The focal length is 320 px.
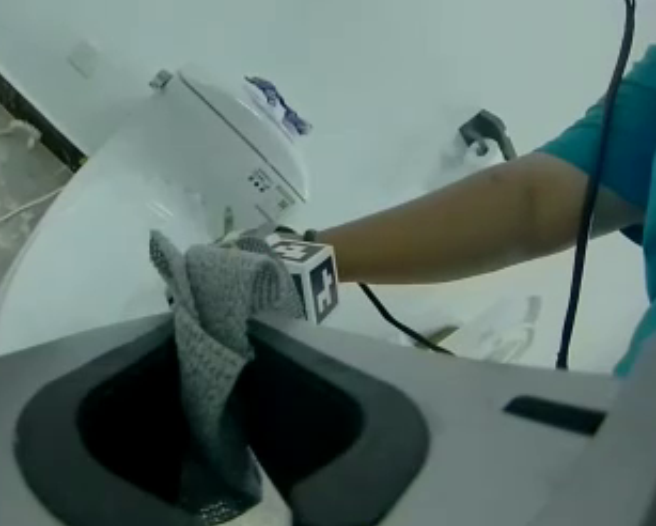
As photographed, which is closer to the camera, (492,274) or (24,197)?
(24,197)

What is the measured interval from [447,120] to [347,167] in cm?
32.9

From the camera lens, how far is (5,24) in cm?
42.6

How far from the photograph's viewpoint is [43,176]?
2.232ft

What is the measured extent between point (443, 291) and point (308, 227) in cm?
68.2

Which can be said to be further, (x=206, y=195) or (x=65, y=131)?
(x=65, y=131)

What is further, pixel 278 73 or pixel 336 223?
pixel 336 223

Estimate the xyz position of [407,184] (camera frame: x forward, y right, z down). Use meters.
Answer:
(1.050, 0.256, -0.234)

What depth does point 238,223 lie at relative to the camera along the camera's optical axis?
64.1 cm

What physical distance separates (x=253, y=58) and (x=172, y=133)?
36.8cm

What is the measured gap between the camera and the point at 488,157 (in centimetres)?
91.2

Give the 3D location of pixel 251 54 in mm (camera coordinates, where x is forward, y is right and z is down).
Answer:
(686, -166, -518)

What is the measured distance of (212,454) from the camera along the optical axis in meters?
0.102

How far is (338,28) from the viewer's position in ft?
2.263

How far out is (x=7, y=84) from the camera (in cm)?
54.0

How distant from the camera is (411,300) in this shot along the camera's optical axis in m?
1.442

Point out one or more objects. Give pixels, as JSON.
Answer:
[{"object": "grey knitted cloth", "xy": [212, 328]}]

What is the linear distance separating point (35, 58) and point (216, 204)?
740 mm
